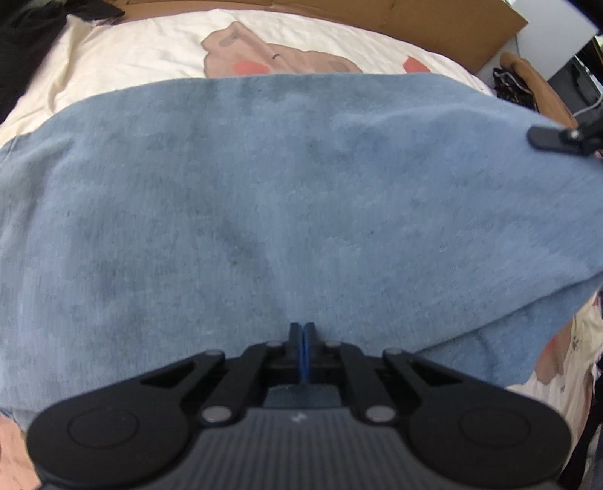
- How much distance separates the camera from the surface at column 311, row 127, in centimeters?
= 19.0
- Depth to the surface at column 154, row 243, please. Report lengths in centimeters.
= 13.3
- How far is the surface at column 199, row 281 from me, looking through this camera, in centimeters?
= 13.9
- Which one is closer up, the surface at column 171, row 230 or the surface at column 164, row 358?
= surface at column 164, row 358
